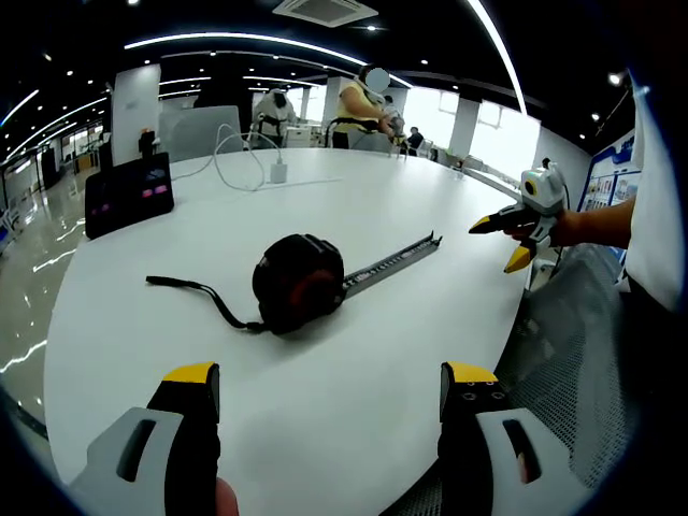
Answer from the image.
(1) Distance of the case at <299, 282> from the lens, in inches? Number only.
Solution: 6.9
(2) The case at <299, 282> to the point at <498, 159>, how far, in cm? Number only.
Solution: 571.1
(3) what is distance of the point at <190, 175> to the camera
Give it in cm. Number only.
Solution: 61.5
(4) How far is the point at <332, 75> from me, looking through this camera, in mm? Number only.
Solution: 4857
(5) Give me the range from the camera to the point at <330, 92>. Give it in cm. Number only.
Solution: 514.7
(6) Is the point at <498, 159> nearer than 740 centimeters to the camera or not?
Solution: Yes
